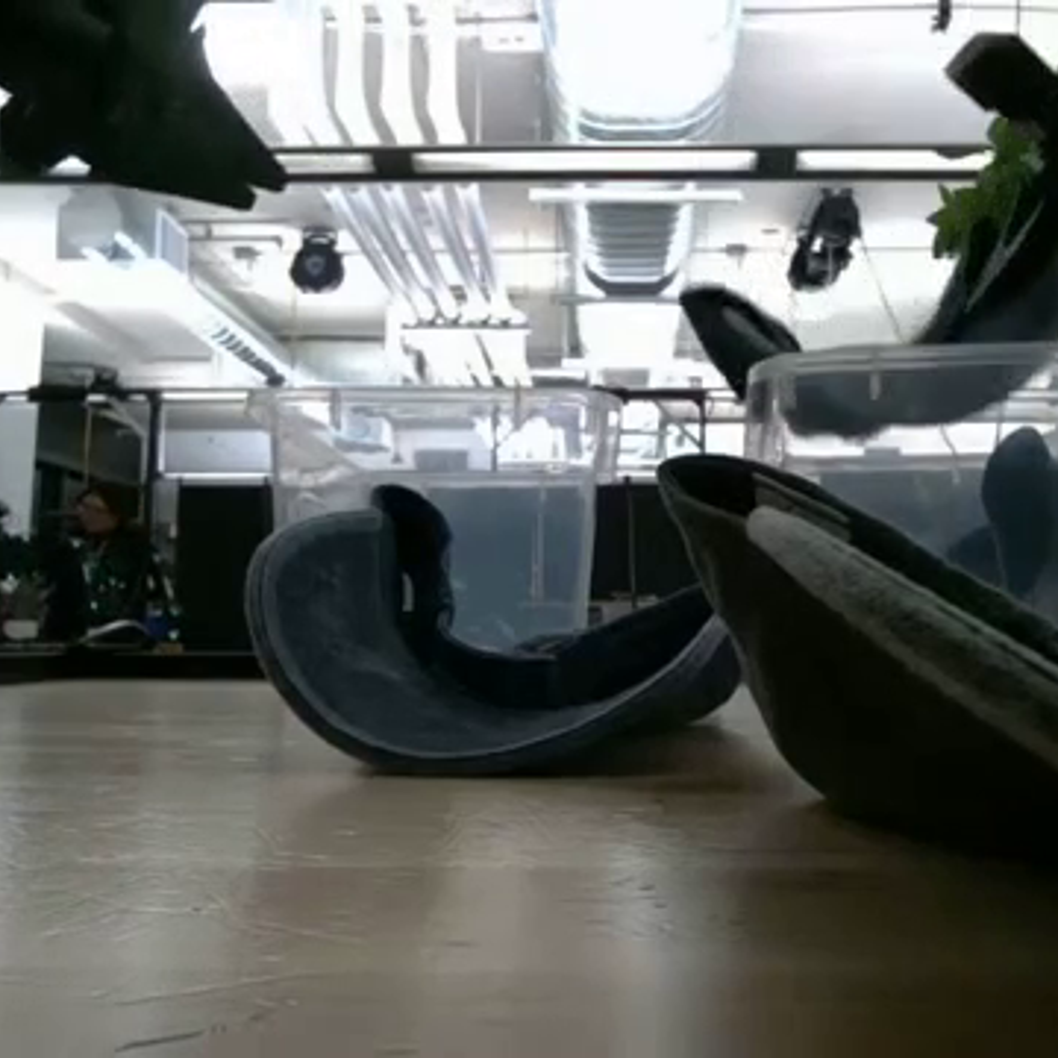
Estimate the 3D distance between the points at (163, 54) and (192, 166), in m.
0.128
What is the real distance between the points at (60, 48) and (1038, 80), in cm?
42.7
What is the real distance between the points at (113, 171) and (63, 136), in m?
0.026
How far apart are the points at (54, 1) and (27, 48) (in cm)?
2.3
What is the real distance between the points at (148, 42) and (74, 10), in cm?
7.4
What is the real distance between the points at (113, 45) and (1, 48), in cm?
7.6
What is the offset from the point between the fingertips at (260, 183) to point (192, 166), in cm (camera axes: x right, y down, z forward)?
-3.4, -0.8, -0.2
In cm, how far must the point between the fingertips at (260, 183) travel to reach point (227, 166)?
4.1
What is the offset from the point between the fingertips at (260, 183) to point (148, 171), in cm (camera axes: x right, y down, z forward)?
-5.2, -0.1, -1.5
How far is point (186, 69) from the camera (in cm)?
43.7
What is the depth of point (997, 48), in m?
0.421
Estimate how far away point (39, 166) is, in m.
0.489
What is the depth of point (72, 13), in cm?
41.5
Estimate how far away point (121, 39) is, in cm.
37.1
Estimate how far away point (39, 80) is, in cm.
41.9
